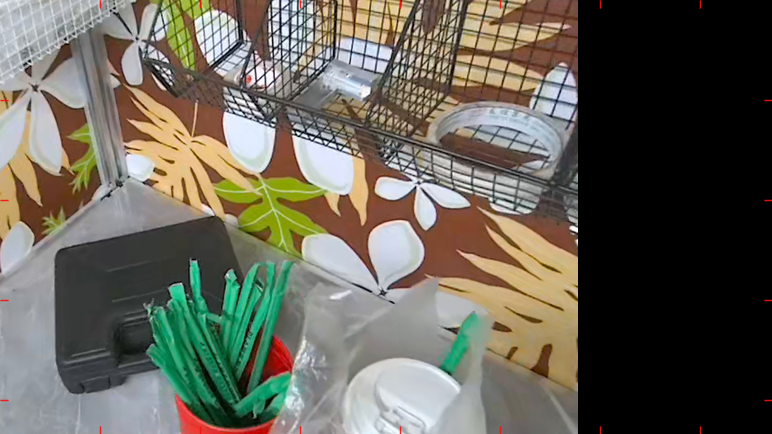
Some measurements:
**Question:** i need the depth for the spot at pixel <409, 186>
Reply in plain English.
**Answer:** Seen from the camera, the spot at pixel <409, 186> lies at a depth of 65.9 centimetres.

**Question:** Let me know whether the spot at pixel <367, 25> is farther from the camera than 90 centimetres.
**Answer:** No

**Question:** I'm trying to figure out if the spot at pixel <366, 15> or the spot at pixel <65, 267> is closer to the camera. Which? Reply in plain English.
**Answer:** Of the two, the spot at pixel <366, 15> and the spot at pixel <65, 267>, the one nearest the camera is the spot at pixel <366, 15>.

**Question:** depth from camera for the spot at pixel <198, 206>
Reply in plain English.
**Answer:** The distance between the lens and the spot at pixel <198, 206> is 87.4 centimetres.

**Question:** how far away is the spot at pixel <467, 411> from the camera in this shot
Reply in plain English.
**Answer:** The distance between the camera and the spot at pixel <467, 411> comes out to 36.7 centimetres.

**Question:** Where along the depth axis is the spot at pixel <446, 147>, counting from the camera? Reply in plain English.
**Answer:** From the lens, the spot at pixel <446, 147> is about 47.8 centimetres away.

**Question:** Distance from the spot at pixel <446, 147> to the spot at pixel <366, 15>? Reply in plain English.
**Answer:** The actual distance between the spot at pixel <366, 15> and the spot at pixel <446, 147> is close to 15.9 centimetres.

